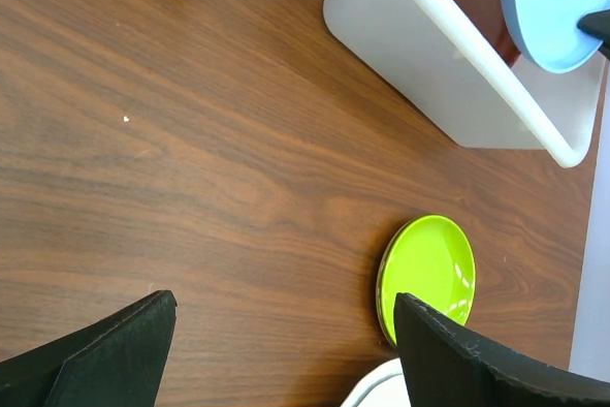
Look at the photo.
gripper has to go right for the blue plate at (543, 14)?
Yes.
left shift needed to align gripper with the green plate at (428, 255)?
No.
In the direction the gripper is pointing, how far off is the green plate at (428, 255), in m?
Around 0.199 m to go.
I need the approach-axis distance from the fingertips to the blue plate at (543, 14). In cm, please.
Approx. 28.0 cm.
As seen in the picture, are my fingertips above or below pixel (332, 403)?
In the picture, the fingertips are above pixel (332, 403).
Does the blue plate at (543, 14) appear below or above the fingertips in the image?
The blue plate at (543, 14) appears above the fingertips in the image.
